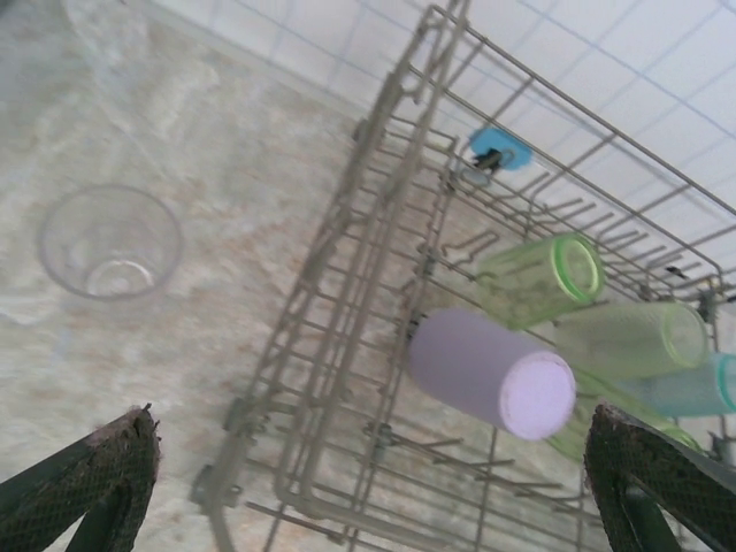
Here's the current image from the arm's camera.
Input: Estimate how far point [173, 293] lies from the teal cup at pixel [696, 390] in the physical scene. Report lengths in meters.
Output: 0.486
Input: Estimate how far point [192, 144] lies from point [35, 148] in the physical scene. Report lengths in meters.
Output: 0.129
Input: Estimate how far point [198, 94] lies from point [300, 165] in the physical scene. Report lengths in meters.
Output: 0.126
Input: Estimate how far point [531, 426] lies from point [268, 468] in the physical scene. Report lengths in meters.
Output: 0.198
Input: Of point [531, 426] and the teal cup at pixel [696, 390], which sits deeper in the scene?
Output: teal cup at pixel [696, 390]
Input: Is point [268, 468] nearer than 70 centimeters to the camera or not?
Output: Yes
